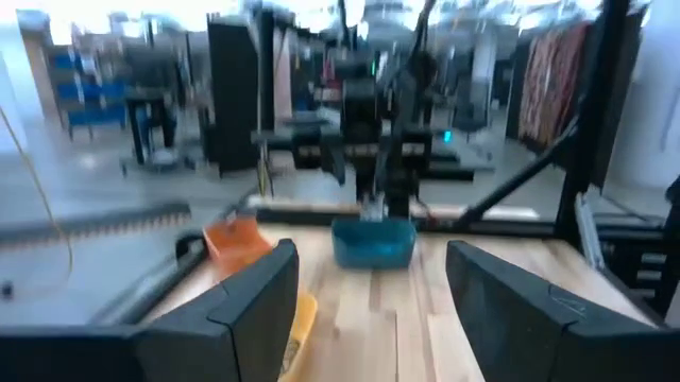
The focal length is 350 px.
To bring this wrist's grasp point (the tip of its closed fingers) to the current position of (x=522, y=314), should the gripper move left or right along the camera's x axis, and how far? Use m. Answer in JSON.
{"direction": "right", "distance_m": 0.026}

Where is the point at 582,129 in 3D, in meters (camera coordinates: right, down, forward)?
(0.459, -0.123, 0.652)

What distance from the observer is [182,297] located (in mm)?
540

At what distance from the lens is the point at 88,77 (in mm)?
4737

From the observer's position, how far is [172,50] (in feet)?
13.320

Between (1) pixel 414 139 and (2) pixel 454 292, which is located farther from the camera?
(1) pixel 414 139

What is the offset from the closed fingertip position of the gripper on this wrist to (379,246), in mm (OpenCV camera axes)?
(63, 86, 579)

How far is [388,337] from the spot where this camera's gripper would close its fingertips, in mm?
394

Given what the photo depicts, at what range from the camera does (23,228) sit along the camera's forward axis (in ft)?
9.030

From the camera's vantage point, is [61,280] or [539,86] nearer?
[61,280]

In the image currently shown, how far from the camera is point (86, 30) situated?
455.6cm

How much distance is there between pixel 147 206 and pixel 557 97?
4.750 metres

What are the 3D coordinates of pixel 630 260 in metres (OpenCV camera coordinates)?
(0.598, 0.138, 0.708)

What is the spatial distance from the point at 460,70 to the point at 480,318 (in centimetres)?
538.4

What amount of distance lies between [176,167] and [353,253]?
4545 millimetres

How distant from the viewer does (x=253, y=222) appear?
68.9cm

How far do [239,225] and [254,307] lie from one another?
649mm

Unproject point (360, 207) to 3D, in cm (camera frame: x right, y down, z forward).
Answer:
(4.5, 3.4, 88.2)

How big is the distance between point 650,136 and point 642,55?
792 millimetres

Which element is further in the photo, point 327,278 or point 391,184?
point 391,184

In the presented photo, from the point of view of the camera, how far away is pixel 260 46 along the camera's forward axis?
1.112 m

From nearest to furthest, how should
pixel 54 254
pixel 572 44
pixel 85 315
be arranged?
pixel 85 315 < pixel 54 254 < pixel 572 44

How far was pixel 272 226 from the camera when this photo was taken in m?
0.795

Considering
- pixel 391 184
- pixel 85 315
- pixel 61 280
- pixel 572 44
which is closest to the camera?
pixel 391 184

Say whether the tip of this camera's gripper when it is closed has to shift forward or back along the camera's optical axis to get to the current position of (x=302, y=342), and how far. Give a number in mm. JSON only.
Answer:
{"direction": "forward", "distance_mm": 335}

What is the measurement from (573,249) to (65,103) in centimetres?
606.9

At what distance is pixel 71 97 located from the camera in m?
4.743
